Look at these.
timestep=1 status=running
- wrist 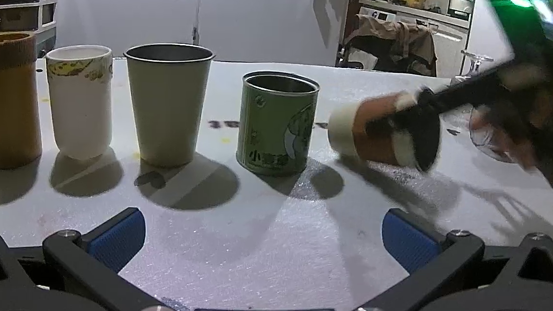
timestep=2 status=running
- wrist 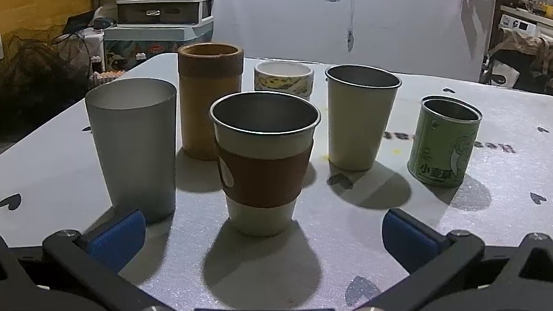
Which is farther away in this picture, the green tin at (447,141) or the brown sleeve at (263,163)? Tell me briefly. Farther: the green tin
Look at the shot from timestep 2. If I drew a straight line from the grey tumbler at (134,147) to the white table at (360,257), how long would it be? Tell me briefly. It's about 0.199 m.
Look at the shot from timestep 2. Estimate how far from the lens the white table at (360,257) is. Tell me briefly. Looks like 0.272 m.
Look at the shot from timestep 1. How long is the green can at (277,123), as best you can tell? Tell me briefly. I'd put the green can at (277,123) at 0.107 m.
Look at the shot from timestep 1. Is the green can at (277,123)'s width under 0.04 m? No.
